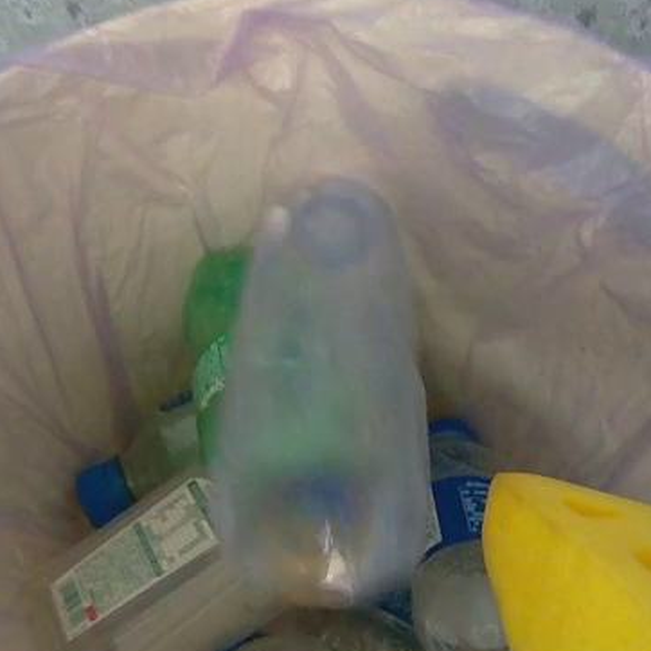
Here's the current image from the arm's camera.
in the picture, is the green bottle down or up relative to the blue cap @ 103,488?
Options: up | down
up
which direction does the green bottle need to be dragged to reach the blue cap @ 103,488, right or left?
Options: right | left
left
